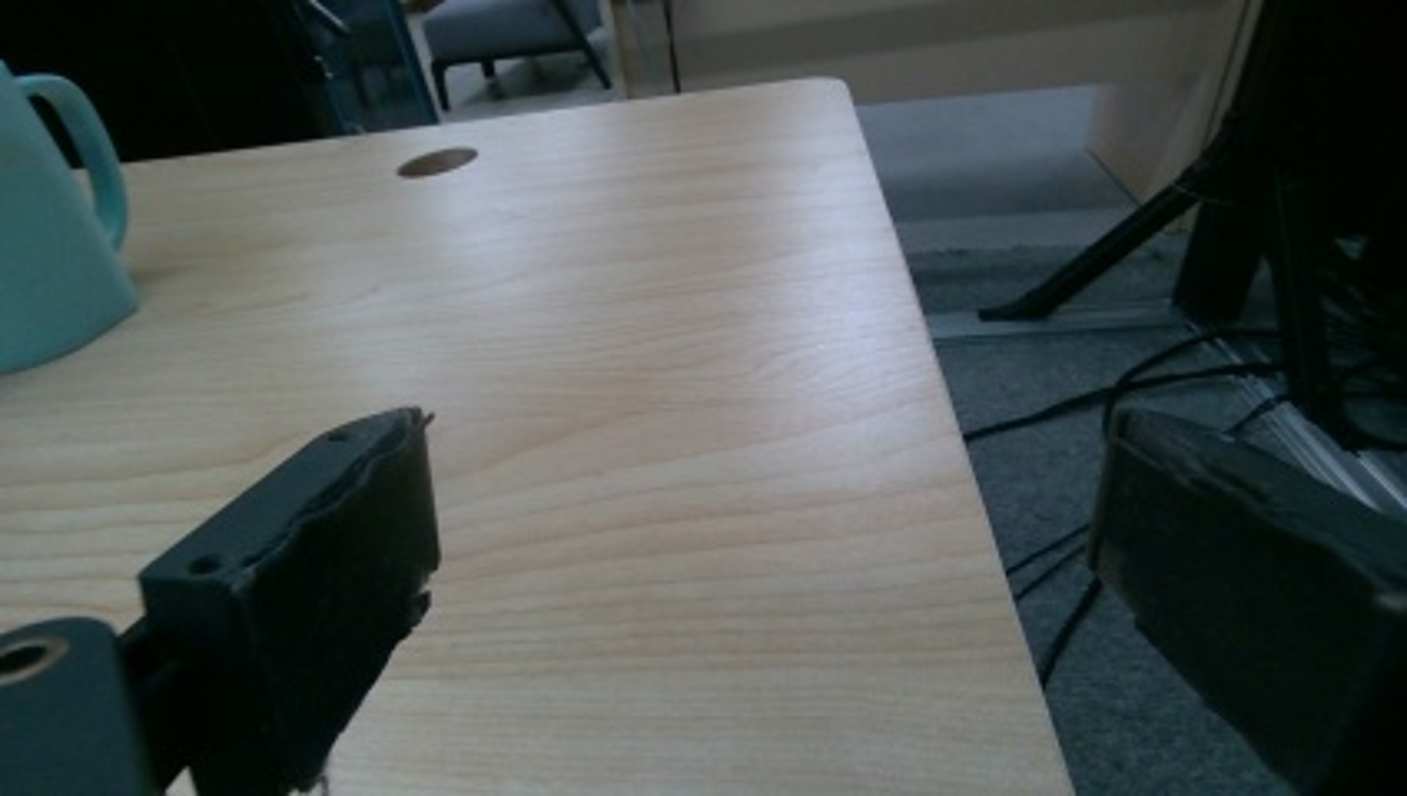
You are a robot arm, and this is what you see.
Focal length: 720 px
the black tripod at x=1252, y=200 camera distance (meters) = 1.108
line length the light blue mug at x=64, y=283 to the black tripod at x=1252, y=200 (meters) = 1.403
